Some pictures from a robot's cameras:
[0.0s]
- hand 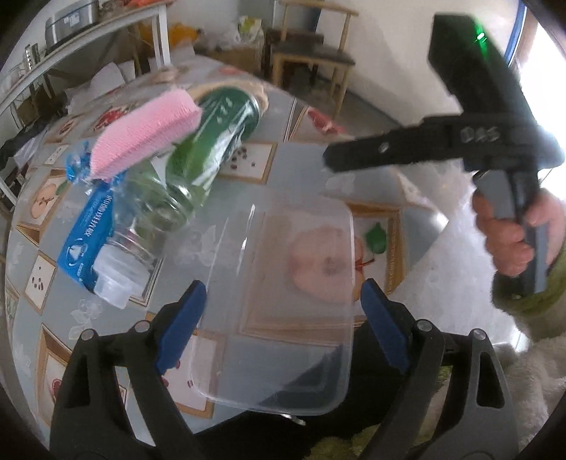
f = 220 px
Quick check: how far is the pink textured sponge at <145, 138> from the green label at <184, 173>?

about 3.8 centimetres

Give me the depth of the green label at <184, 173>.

about 13.5 centimetres

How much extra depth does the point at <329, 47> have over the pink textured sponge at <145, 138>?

about 81.7 centimetres

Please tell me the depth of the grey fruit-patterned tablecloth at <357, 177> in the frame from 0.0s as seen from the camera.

about 22.2 centimetres

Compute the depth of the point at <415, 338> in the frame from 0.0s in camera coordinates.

about 6.4 centimetres

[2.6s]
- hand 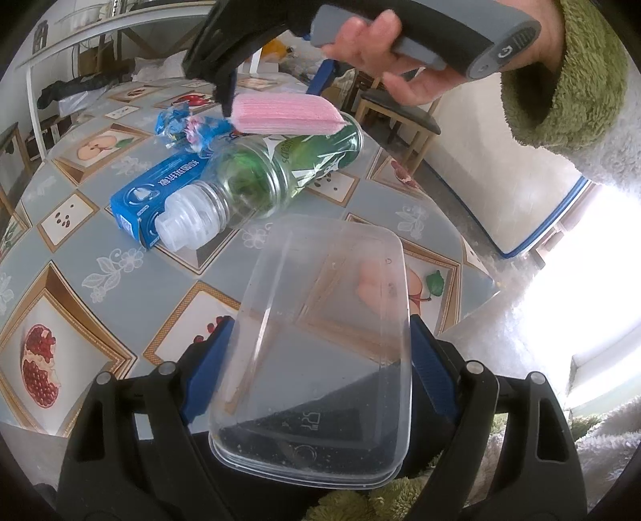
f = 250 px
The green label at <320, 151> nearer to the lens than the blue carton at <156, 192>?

no

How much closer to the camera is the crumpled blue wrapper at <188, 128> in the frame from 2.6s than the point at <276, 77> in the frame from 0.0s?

73.5 centimetres

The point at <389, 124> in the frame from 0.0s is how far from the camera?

about 126.8 centimetres

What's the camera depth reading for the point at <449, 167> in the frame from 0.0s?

about 111.3 centimetres

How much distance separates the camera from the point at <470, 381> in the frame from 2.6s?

about 6.3 centimetres

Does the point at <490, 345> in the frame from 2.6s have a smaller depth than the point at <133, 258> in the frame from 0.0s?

no

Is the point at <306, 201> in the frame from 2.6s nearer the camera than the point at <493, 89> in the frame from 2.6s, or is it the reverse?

the point at <306, 201> in the frame from 2.6s

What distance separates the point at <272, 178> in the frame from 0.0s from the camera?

about 21.4 centimetres

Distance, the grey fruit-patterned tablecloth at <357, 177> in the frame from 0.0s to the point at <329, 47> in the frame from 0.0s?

about 121.3 centimetres

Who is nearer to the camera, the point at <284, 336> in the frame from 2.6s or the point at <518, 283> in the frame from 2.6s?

the point at <284, 336> in the frame from 2.6s

